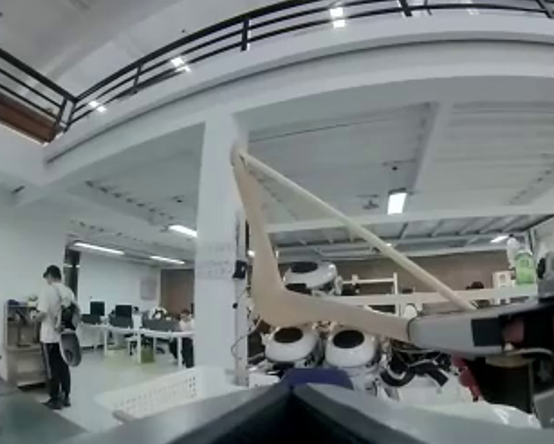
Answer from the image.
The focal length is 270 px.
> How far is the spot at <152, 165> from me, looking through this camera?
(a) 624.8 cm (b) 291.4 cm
(b) 291.4 cm
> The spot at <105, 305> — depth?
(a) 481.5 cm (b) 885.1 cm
(a) 481.5 cm
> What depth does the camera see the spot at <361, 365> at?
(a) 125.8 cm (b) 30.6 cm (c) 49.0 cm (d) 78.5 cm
(a) 125.8 cm
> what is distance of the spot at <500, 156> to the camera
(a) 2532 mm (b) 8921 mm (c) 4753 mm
(a) 2532 mm
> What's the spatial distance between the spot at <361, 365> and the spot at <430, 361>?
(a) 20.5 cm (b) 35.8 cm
(b) 35.8 cm
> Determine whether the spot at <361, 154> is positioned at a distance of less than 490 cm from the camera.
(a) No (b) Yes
(b) Yes
